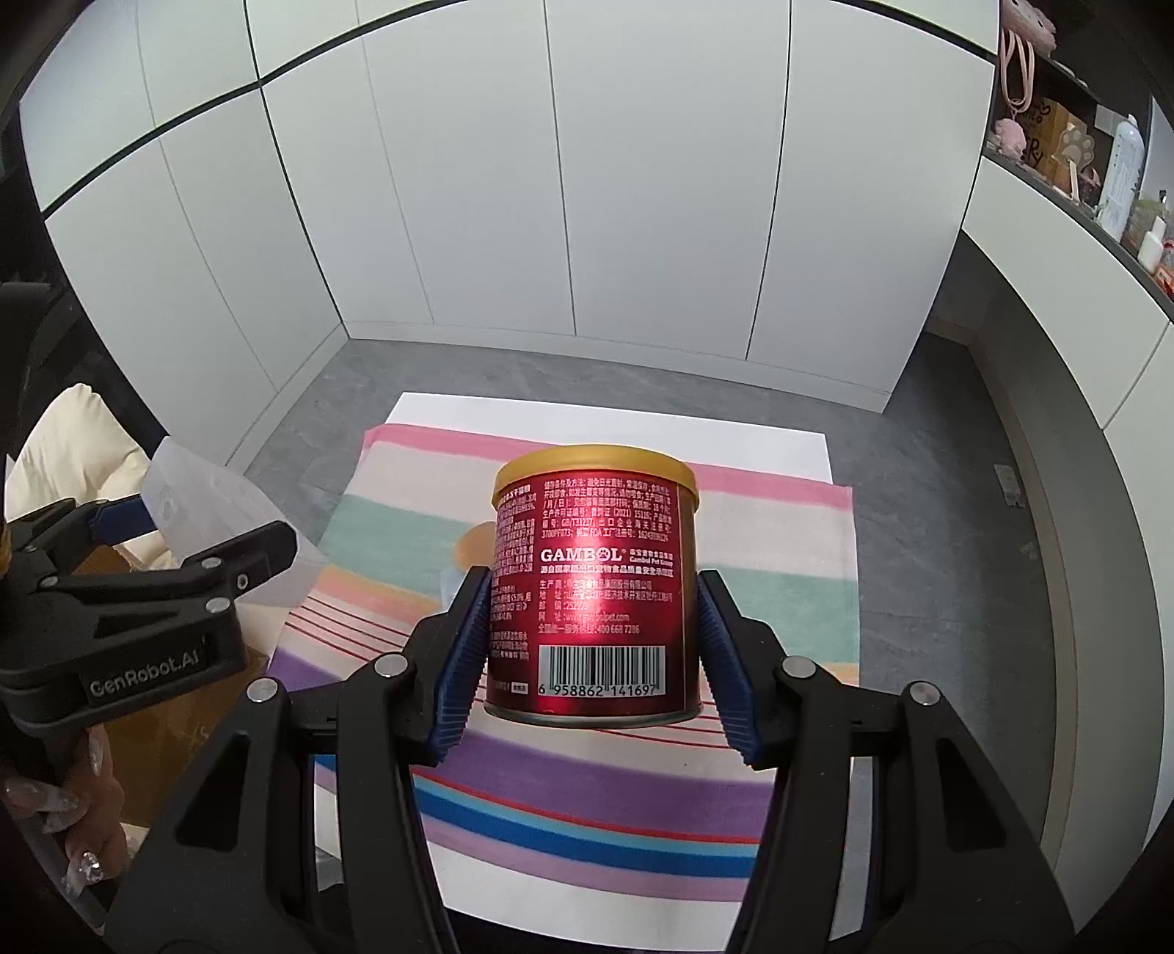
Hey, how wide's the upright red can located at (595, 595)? Something like 4.5 centimetres.
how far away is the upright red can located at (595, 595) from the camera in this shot It's 8.8 centimetres away.
